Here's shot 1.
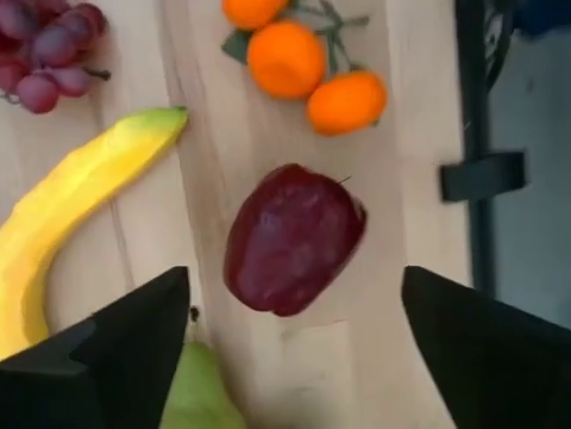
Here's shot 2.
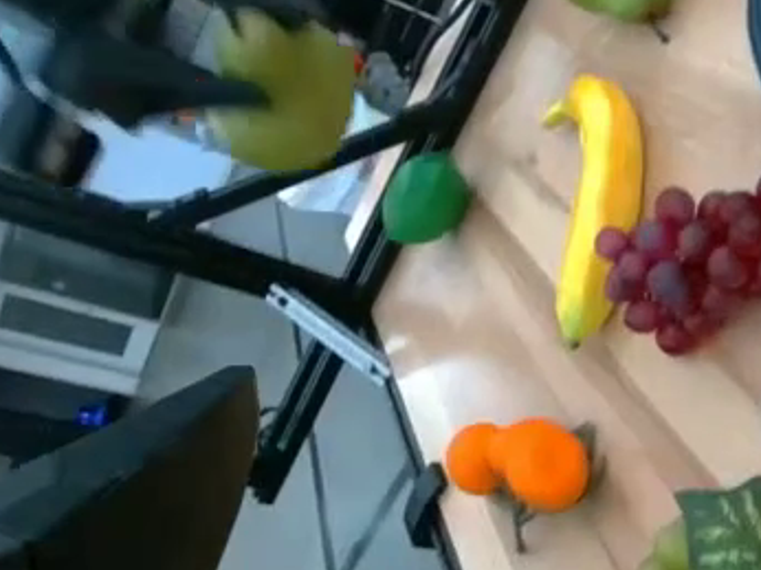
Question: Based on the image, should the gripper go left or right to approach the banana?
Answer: right

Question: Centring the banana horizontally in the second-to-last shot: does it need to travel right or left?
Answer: right

